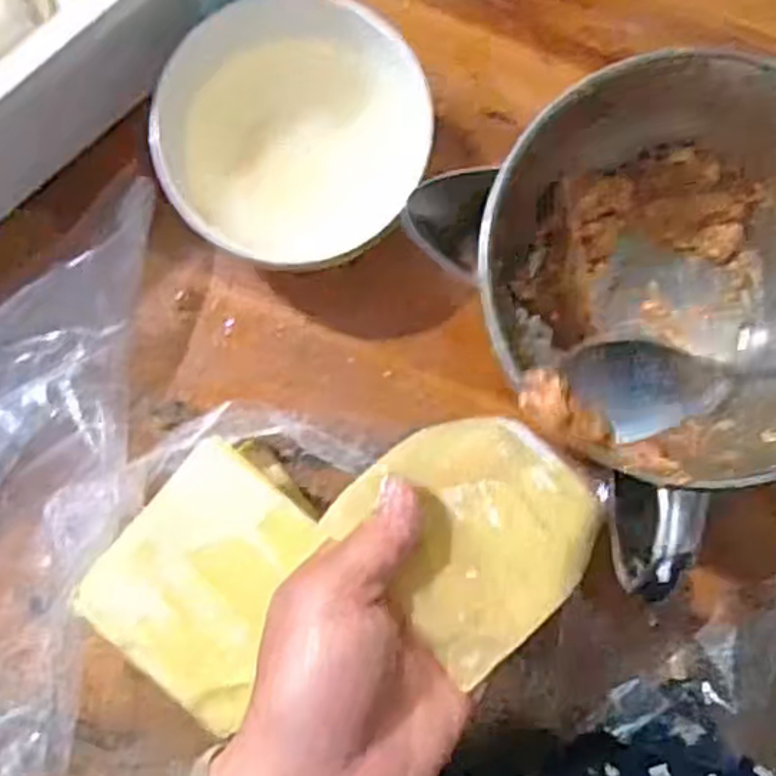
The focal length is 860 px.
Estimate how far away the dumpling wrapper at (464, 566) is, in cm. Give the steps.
Edge pixels: (397, 443), (552, 614)
True span: about 8.4 cm
Span in pixels = sqrt((552 - 397)^2 + (614 - 443)^2) = 231 px
Distance from the camera = focal length * true span / span in pixels = 860 * 8.4 / 231 = 31.3 cm
